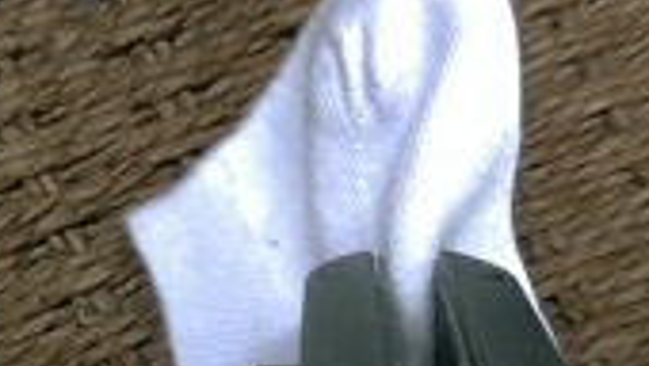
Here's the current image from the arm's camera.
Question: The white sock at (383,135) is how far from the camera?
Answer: 122 mm

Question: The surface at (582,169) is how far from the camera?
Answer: 154 mm

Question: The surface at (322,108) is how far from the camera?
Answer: 126 mm

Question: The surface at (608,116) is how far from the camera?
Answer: 158 mm

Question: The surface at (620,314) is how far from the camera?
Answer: 147 mm

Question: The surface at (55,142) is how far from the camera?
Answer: 146 mm

